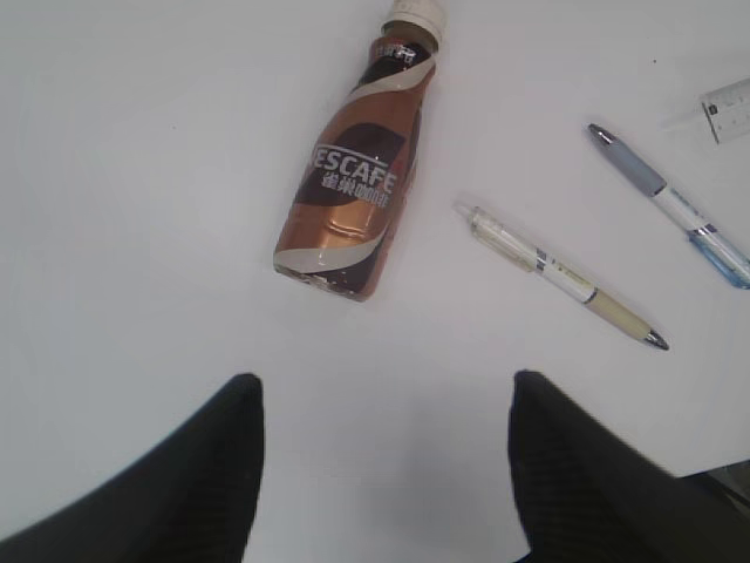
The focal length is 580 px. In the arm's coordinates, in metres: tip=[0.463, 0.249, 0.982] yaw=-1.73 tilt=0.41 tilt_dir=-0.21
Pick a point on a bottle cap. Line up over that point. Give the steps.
Bottle cap: at (430, 18)
Going straight down, the gripper lands at: (371, 331)
Gap right in the image ≈ 0.029 m
Gap up in the image ≈ 0.173 m
Image right, in the arm's axes = (cos(yaw), sin(yaw)) = (cos(-1.73), sin(-1.73)) = (-0.159, -0.987)
Image up, in the arm's axes = (-sin(yaw), cos(yaw)) = (0.987, -0.159)
Move = gap right * image right + gap up * image up = 0.029 * (-0.159, -0.987) + 0.173 * (0.987, -0.159) = (0.166, -0.056) m
New position = tip + move = (0.463, 0.249) + (0.166, -0.056) = (0.629, 0.193) m
Length of the move = sqrt(0.166^2 + (-0.056)^2) = 0.175 m
Lined up already (within 0.02 m)? 0.175 >= 0.02, so no
